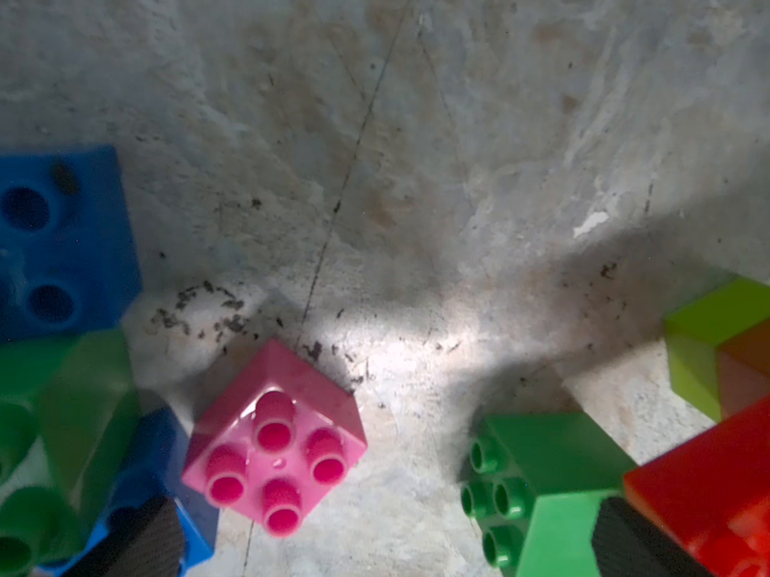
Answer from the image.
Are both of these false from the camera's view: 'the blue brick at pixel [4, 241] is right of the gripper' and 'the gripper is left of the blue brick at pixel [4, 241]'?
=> yes
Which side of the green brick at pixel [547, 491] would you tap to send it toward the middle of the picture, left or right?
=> right
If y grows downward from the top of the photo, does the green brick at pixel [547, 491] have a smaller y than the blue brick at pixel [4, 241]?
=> no
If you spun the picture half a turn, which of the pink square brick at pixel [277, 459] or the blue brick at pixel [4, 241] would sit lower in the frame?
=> the blue brick
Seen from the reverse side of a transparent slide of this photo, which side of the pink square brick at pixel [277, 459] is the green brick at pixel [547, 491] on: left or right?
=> left
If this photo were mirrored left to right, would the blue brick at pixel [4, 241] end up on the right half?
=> yes
